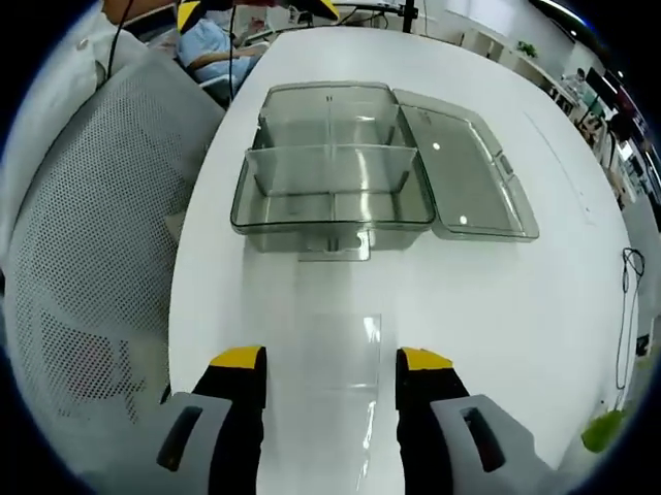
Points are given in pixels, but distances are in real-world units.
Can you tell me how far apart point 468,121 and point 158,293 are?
1.171 ft

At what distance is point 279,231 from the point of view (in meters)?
0.11

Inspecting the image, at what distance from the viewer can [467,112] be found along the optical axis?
175 millimetres

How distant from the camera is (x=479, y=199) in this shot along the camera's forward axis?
0.14 meters

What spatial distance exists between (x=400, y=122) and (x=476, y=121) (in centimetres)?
11.7

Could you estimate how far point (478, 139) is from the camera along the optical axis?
0.17 metres

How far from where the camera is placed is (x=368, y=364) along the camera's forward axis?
12.6 cm

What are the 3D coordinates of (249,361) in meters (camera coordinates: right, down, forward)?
(-0.038, 0.050, 0.087)

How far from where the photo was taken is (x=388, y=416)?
0.368ft

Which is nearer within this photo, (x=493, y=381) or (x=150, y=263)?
(x=493, y=381)

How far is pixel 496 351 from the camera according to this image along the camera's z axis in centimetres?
12.2

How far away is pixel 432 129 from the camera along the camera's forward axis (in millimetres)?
166

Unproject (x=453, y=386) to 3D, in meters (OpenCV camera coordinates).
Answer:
(0.048, 0.052, 0.064)

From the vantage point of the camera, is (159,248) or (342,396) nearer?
(342,396)

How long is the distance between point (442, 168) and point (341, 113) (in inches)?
4.72

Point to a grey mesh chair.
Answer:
(93, 236)

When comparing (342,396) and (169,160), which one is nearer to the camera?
(342,396)

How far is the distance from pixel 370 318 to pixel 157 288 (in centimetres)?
17.9
